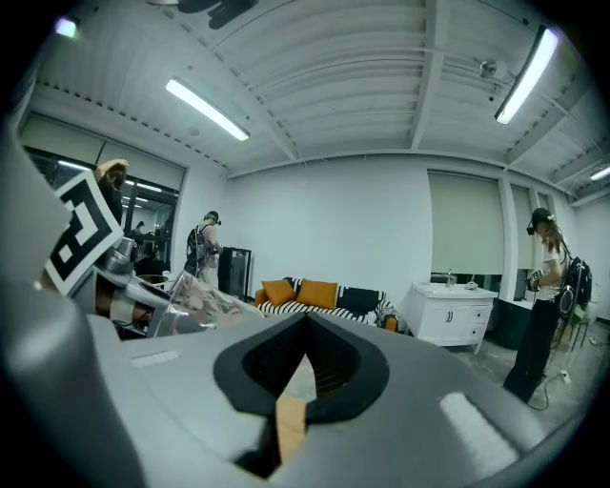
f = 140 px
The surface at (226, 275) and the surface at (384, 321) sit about 2.4 meters from each other.
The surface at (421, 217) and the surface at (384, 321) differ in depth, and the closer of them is the surface at (384, 321).
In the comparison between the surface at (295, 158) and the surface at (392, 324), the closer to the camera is the surface at (392, 324).
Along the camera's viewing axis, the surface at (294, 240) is 2.3 meters out.
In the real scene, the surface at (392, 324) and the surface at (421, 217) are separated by 1.4 meters, point to point.
